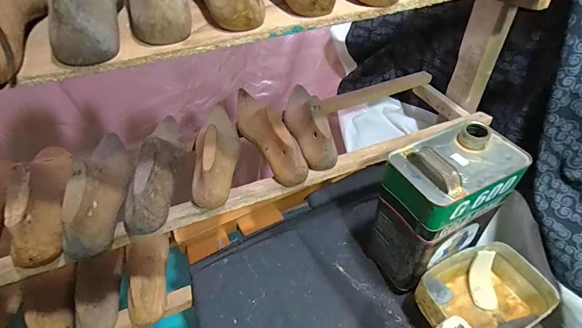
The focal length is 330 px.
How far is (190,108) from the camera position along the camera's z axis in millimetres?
871

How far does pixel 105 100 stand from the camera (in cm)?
73.0

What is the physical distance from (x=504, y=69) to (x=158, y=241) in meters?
0.740

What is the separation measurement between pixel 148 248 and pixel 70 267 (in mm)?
127

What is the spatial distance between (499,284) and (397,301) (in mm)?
169

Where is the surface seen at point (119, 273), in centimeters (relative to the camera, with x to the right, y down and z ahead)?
(-30.7, 19.5, 58.2)

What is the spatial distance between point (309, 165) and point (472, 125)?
23.8 centimetres

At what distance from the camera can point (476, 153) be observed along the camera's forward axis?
448mm

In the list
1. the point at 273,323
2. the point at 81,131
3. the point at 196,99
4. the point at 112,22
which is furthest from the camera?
the point at 196,99

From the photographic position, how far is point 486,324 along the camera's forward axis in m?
0.501

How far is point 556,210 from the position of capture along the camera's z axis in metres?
0.581

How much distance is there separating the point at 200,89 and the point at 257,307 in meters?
0.582

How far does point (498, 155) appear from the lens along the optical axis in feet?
1.442

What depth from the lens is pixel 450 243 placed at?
48.8cm

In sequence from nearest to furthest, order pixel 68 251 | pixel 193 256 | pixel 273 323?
pixel 68 251 → pixel 273 323 → pixel 193 256

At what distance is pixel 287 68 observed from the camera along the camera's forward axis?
97.2cm

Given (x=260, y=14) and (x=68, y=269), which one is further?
(x=68, y=269)

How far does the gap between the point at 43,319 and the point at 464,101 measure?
0.821 m

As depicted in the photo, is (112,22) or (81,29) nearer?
(81,29)

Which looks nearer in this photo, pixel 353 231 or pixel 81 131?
pixel 353 231

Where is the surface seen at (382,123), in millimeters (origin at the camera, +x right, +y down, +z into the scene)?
(245, -109, 878)

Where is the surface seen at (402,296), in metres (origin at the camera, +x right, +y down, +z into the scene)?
(0.193, 0.230, 0.566)

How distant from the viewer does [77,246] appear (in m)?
0.382
